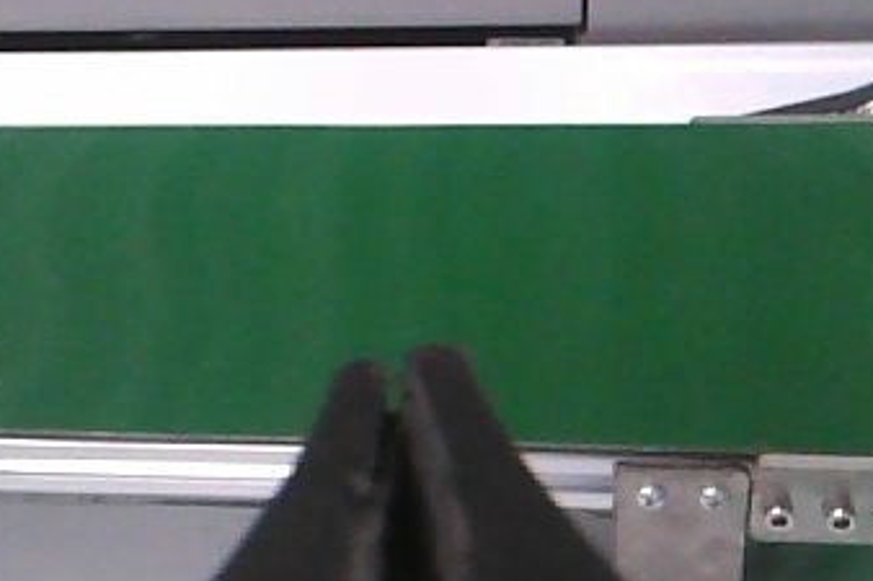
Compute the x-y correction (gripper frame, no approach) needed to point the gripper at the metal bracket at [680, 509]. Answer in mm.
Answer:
right 71 millimeters; down 142 millimeters
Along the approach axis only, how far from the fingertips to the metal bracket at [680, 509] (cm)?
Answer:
17.4 centimeters
